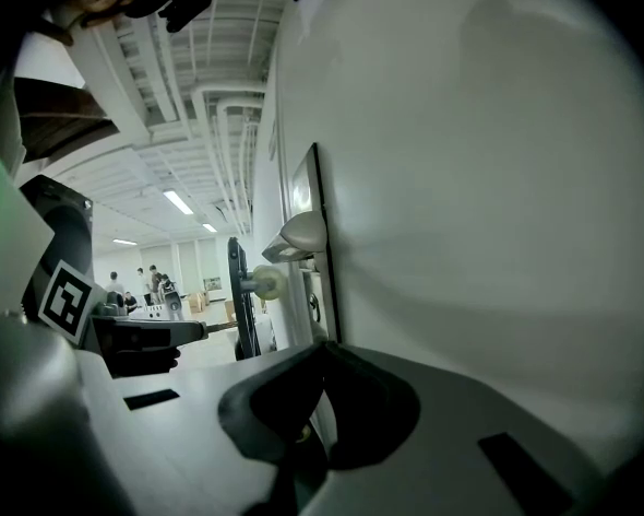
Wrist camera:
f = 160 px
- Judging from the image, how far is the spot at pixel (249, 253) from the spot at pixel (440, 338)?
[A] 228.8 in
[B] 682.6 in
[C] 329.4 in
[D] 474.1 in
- [A]
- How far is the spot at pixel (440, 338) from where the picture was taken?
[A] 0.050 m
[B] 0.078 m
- [B]
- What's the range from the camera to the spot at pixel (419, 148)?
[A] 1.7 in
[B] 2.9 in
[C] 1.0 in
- [B]
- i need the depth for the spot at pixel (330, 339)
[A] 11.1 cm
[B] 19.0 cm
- [B]
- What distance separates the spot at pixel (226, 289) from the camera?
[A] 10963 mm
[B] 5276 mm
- [B]
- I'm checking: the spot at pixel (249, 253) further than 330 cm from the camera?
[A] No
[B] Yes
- [B]
